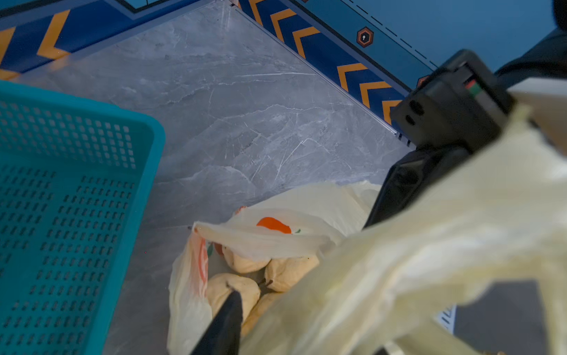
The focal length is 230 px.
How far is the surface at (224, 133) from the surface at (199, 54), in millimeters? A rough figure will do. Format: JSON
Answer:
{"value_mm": 211}
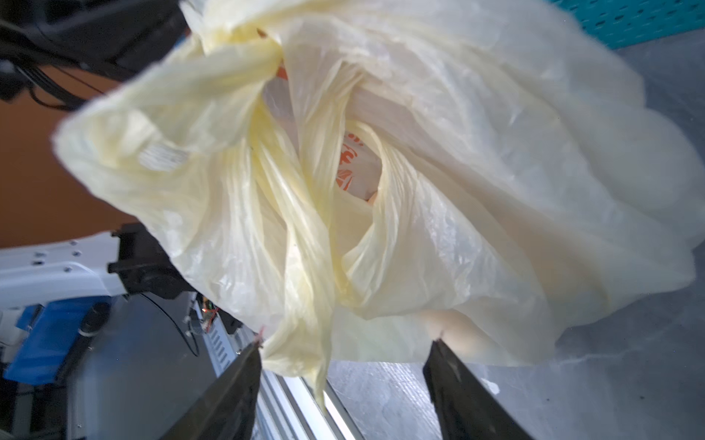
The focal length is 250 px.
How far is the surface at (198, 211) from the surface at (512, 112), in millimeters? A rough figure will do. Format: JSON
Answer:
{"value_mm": 109}
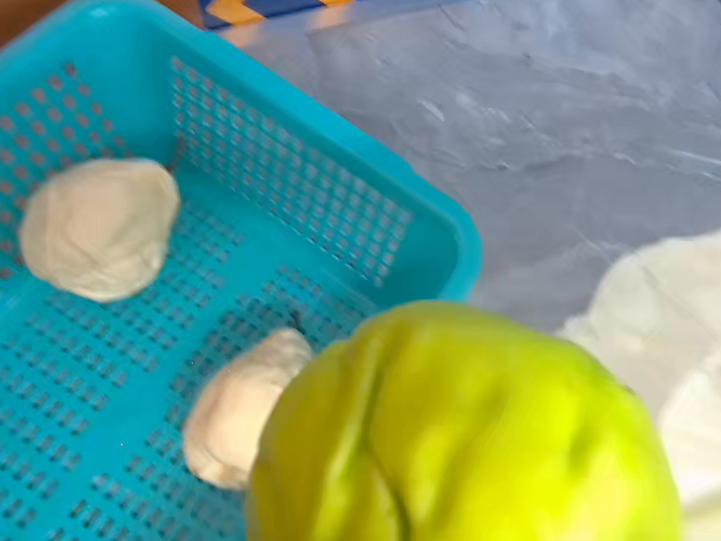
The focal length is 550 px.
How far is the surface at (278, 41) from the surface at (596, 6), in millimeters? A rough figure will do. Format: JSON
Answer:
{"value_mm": 319}
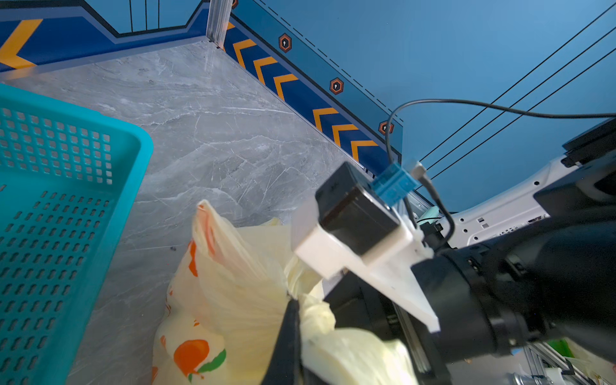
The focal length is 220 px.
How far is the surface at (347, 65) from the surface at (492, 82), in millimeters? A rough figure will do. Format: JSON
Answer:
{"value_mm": 359}
